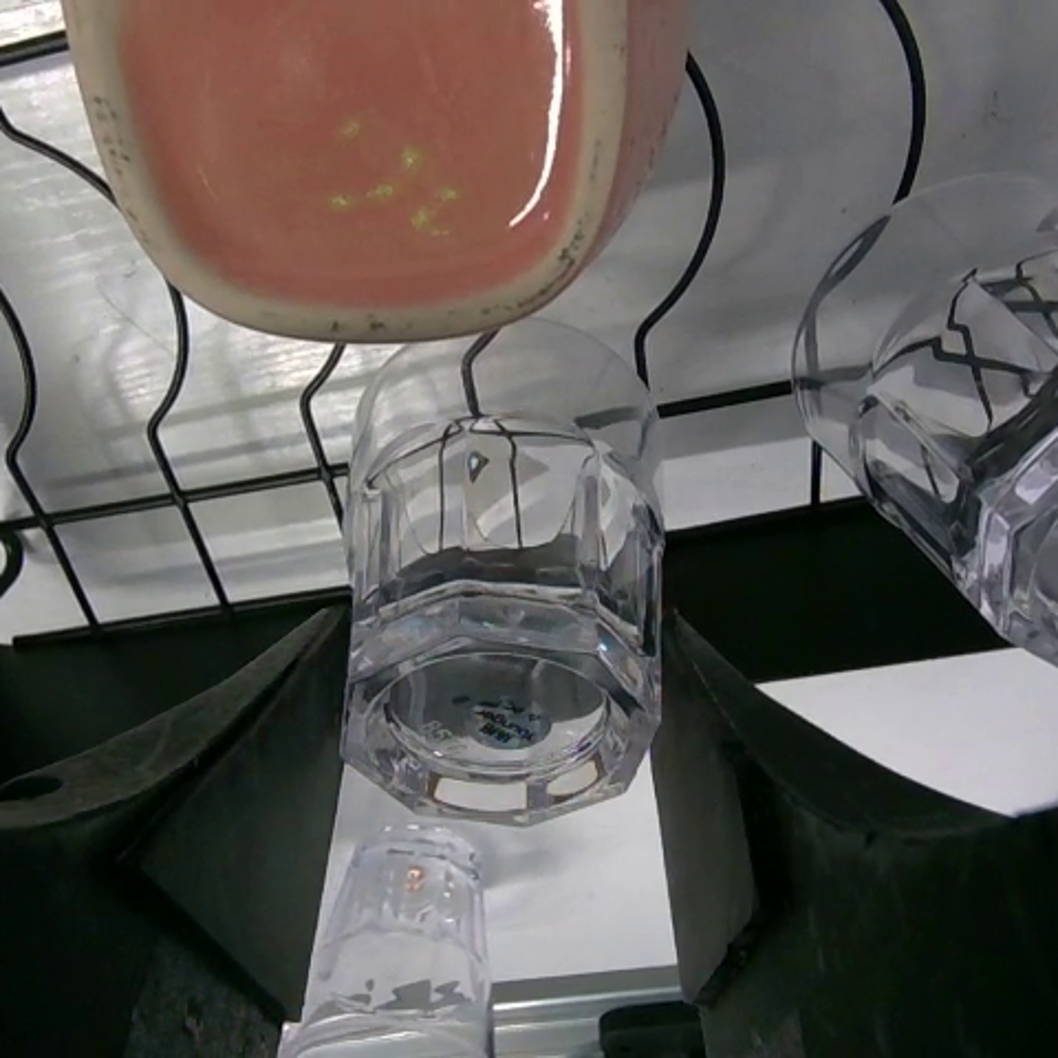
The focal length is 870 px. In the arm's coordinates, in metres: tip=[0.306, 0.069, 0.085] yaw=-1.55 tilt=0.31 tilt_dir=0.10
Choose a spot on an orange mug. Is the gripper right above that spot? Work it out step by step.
Orange mug: pixel (344, 170)
Going straight down, the gripper lands at: (499, 632)
Gap right in the image ~ -0.007 m
Gap up in the image ~ 0.082 m
Image right, in the arm's axes = (cos(yaw), sin(yaw)) = (cos(-1.55), sin(-1.55)) = (0.021, -1.000)
Image up, in the arm's axes = (-sin(yaw), cos(yaw)) = (1.000, 0.021)
Move = gap right * image right + gap up * image up = -0.007 * (0.021, -1.000) + 0.082 * (1.000, 0.021) = (0.082, 0.009) m
Target = tip + move = (0.306, 0.069) + (0.082, 0.009) = (0.388, 0.078) m
Length of the move = sqrt(0.082**2 + 0.009**2) = 0.082 m
Lined up (within 0.02 m)? 0.082 >= 0.02, so no
